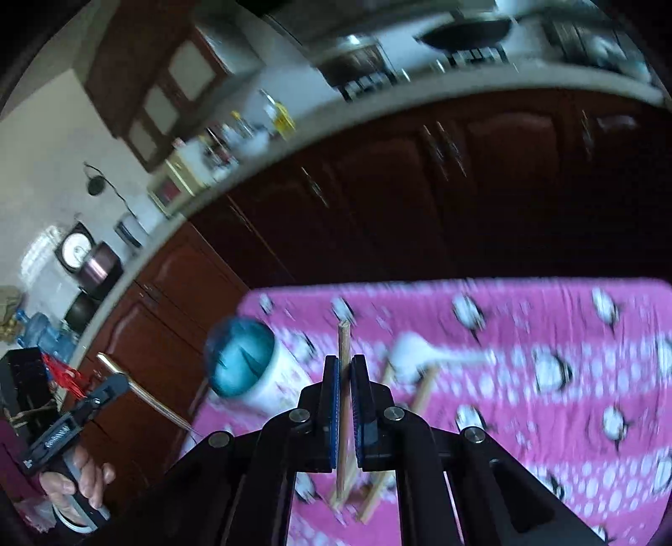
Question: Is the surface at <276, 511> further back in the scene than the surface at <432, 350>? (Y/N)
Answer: N

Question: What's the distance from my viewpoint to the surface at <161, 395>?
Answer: 98.7 cm

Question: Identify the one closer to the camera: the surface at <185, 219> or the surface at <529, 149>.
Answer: the surface at <529, 149>

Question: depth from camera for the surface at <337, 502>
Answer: 24.9 cm

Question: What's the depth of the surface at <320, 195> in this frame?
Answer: 80.9 cm

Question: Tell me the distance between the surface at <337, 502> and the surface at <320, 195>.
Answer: 81.9 cm

